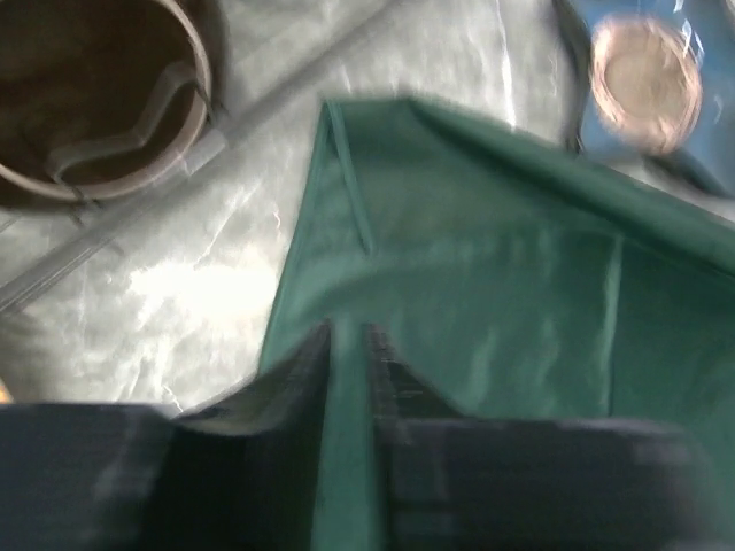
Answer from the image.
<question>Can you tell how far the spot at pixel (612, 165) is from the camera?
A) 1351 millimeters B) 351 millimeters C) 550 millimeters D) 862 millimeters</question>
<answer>B)</answer>
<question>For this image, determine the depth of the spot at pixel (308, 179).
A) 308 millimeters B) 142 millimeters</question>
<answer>A)</answer>
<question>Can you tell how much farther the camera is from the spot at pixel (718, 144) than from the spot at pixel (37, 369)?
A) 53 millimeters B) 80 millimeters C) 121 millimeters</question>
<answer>B)</answer>
